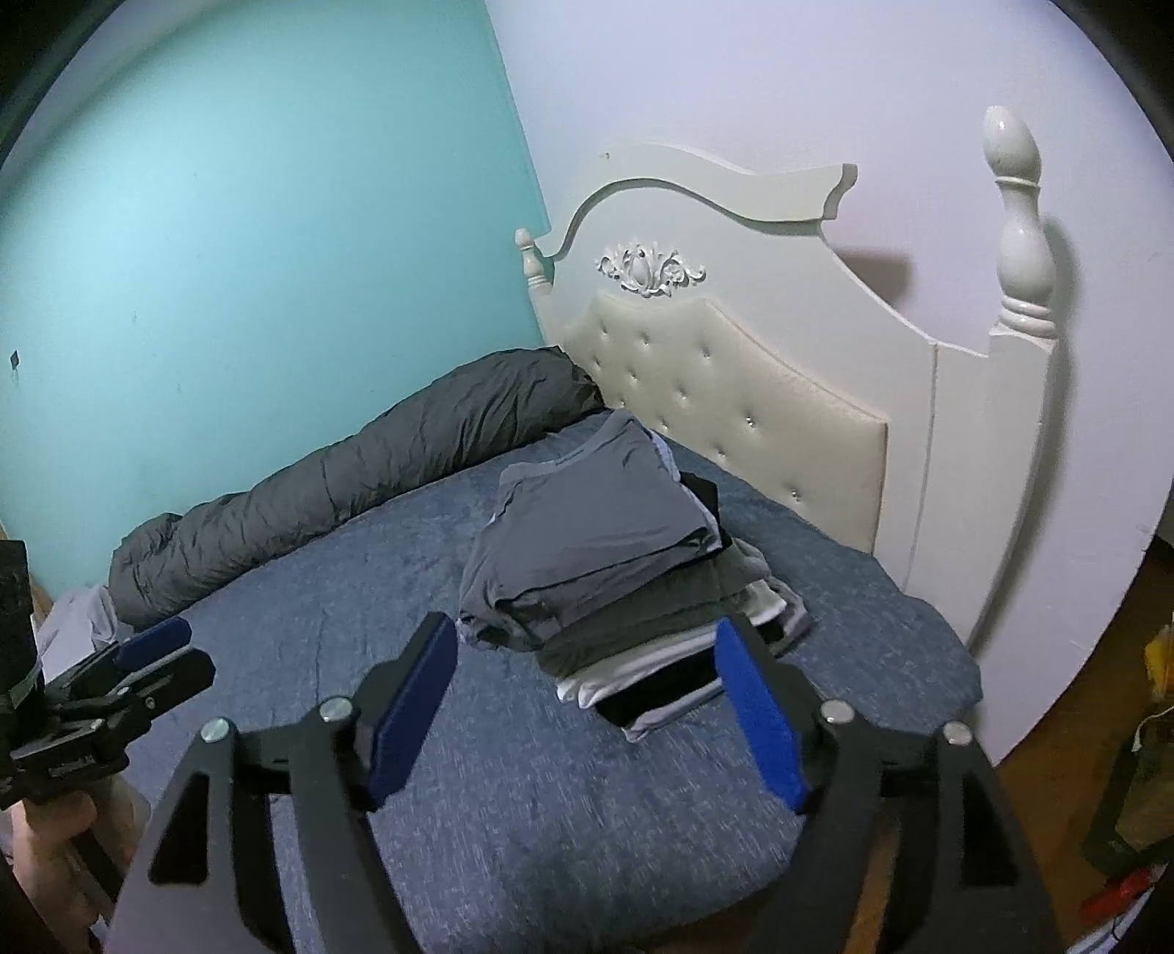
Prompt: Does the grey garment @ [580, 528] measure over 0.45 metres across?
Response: no

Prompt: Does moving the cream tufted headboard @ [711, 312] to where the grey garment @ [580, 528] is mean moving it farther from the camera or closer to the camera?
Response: closer

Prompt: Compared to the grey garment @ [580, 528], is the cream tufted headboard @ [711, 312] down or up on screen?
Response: up

